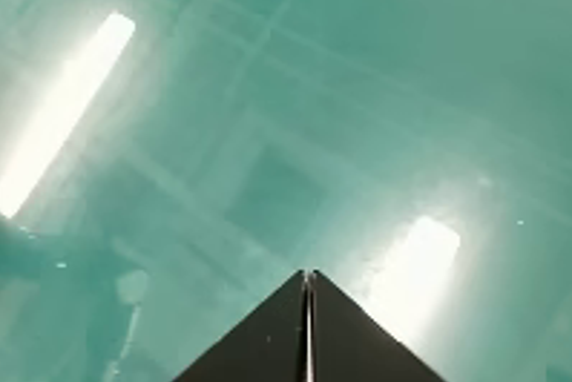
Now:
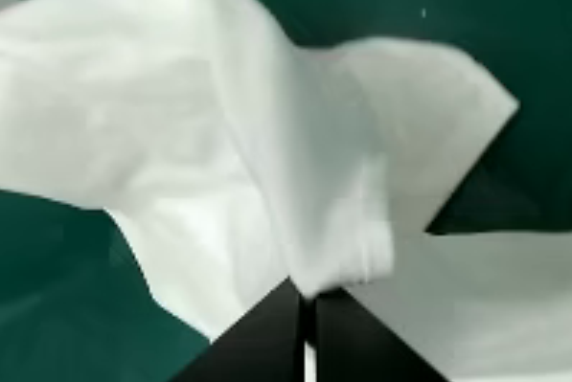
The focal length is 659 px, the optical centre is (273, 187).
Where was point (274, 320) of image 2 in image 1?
on the gripper
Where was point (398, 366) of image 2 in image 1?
on the gripper
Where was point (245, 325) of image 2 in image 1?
on the gripper
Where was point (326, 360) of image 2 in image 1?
on the gripper
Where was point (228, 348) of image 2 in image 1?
on the gripper
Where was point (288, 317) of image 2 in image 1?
on the gripper
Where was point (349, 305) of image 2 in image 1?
on the gripper
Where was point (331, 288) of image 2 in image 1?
on the gripper
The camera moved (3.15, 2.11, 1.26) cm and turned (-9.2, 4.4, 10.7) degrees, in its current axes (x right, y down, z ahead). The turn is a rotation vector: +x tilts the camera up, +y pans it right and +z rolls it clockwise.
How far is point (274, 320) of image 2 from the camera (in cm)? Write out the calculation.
In image 1: it moves with the camera, so can't triangulate
Depth ≈ 13.3 cm
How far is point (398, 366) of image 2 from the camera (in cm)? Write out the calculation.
In image 1: it moves with the camera, so can't triangulate
Depth ≈ 11.2 cm
